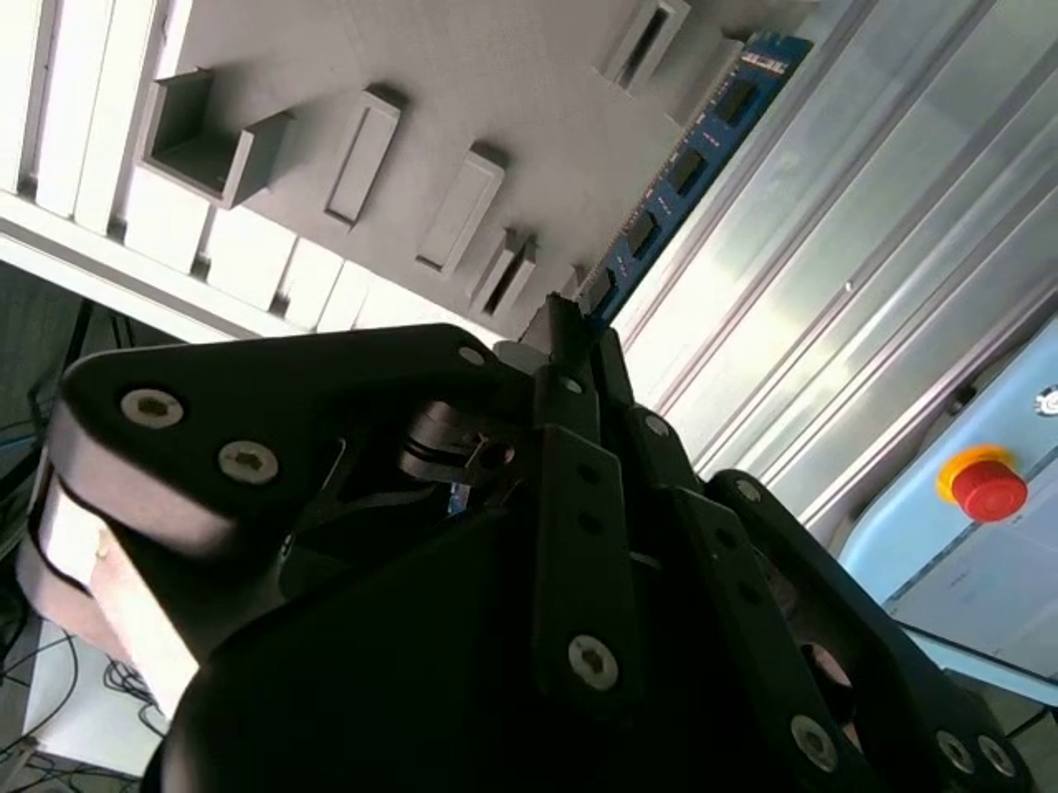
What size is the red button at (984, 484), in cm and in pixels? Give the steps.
Physical span ~ 2.9 cm
Endpoints: (968, 465), (1009, 515)
Apparent span = sqrt((1009 - 968)**2 + (515 - 465)**2) = 65 px
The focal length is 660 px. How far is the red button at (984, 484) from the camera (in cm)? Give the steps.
Distance from the camera = focal length * physical span / apparent span = 660 * 2.9 / 65 = 29.4 cm
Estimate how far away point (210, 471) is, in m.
0.071
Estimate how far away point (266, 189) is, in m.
0.286
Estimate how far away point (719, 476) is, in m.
0.128
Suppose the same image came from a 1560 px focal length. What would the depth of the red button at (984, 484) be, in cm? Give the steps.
Distance from the camera = focal length * physical span / apparent span = 1560 * 2.9 / 65 = 69.6 cm
